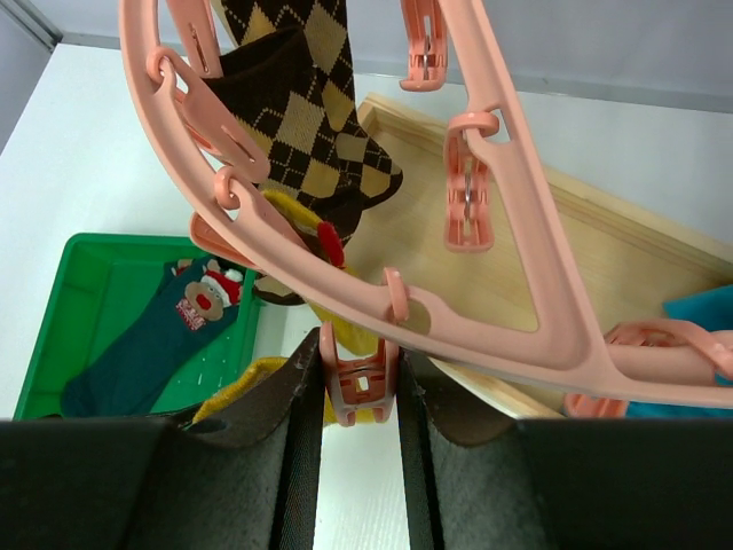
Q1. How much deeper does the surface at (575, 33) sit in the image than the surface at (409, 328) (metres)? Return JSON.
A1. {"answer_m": 0.395}

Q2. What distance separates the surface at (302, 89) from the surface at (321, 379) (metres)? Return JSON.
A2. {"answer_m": 0.216}

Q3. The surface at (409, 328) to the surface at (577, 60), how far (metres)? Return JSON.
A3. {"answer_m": 0.565}

